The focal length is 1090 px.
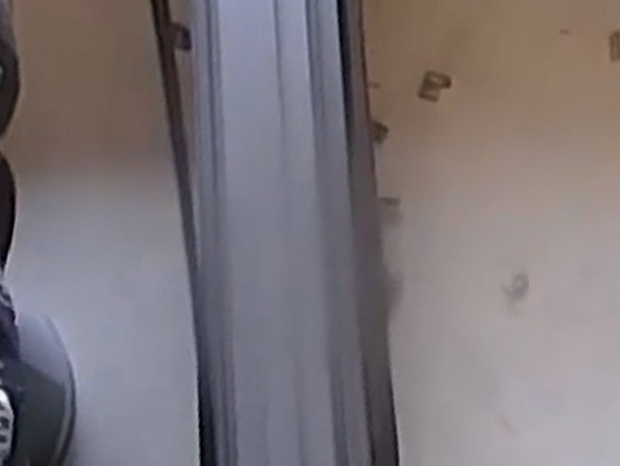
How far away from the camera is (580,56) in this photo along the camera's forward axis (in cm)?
69.6

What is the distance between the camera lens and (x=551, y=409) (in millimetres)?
631

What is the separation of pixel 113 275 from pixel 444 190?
0.690 ft

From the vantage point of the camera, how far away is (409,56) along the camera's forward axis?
69.8 cm

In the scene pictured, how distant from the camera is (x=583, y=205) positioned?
66.8 centimetres

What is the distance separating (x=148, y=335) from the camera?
0.658 meters

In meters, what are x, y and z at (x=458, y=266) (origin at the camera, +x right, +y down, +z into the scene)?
(0.090, 0.020, 0.655)

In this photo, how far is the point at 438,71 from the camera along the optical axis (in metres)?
0.697

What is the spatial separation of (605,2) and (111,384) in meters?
0.392

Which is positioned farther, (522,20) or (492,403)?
(522,20)

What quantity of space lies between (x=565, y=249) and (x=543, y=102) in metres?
0.098

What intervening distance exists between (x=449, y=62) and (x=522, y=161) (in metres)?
0.079

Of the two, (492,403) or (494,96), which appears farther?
(494,96)

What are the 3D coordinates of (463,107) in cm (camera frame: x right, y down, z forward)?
(9.7, -7.9, 69.2)

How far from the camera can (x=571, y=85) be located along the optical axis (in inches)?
27.19

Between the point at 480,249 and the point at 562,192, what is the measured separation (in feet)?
0.212

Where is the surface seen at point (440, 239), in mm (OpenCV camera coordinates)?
(79, 4, 662)

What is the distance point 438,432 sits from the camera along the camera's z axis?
2.047 ft

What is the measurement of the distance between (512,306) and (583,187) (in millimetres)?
90

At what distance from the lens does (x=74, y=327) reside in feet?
2.190
